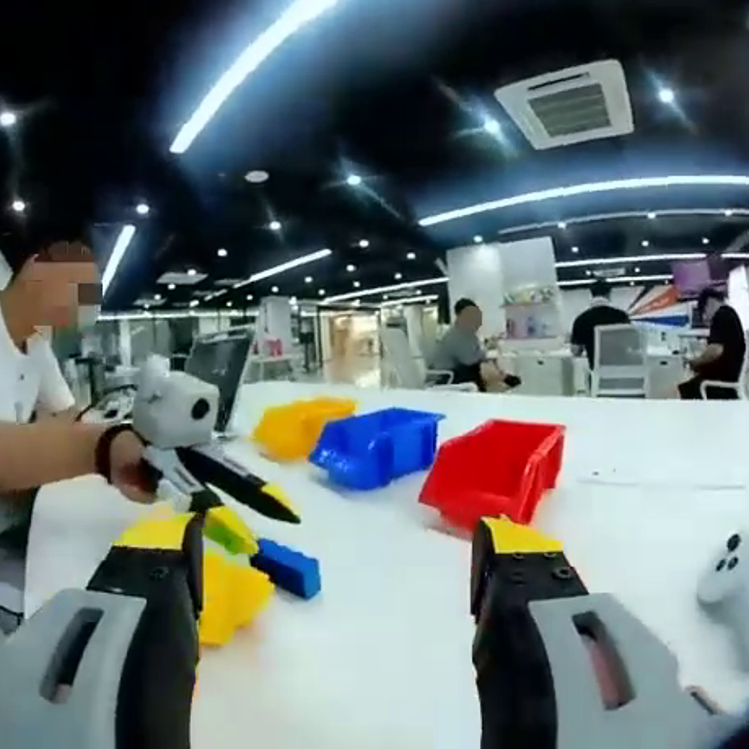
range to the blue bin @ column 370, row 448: 41.5 cm.
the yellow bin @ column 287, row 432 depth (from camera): 56.1 cm.
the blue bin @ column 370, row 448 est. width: 17.8 cm.
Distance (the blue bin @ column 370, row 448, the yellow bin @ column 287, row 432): 19.1 cm.
